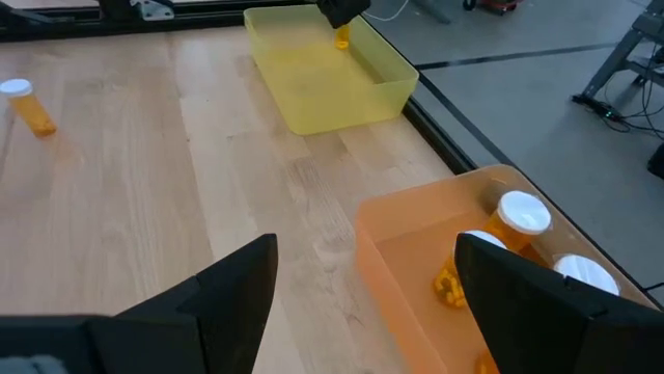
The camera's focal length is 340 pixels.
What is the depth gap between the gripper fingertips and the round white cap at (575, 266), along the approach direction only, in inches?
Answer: Something like 5.3 in.
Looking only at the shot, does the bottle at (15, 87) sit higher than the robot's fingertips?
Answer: Yes.
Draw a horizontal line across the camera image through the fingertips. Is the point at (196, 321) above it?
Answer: No.
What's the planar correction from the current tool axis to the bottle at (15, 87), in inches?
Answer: You'd move 13.8 in left and 1.2 in up.
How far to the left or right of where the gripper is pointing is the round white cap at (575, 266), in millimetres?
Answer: Probably 184 mm right.
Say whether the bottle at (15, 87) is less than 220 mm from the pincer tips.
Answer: No.
